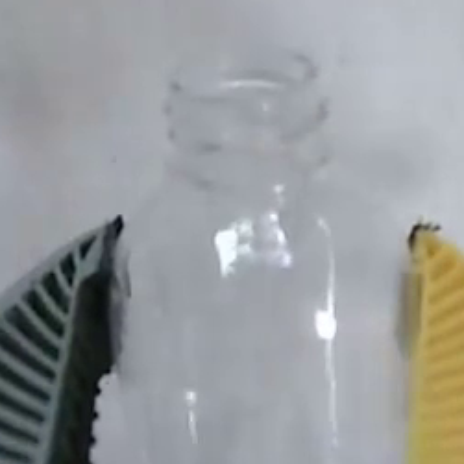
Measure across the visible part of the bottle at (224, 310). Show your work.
Real size: about 4.0 cm
Edges: (126, 310), (396, 310)
Size in pixels = 396 - 126 = 270 px
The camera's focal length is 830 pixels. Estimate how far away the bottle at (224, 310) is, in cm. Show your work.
Depth = focal length * real size / size in pixels = 830 * 4.0 / 270 = 12.3 cm
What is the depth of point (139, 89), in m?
0.144
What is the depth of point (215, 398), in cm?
12.5
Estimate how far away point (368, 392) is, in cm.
12.1
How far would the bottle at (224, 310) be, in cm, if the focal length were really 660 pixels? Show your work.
Depth = focal length * real size / size in pixels = 660 * 4.0 / 270 = 9.8 cm
